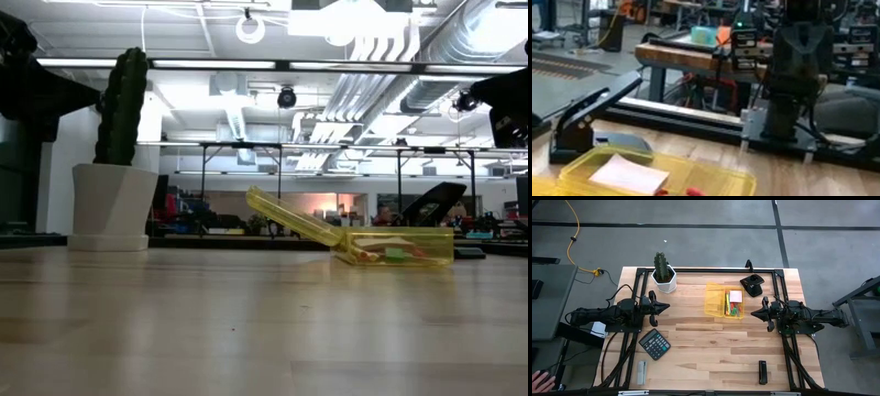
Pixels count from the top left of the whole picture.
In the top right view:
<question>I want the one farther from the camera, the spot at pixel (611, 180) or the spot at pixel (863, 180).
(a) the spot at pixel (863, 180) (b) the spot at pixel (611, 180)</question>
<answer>(a)</answer>
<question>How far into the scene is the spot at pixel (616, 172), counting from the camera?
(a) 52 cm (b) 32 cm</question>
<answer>(a)</answer>
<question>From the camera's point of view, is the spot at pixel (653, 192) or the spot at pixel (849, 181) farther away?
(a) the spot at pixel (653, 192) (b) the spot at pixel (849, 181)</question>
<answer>(b)</answer>
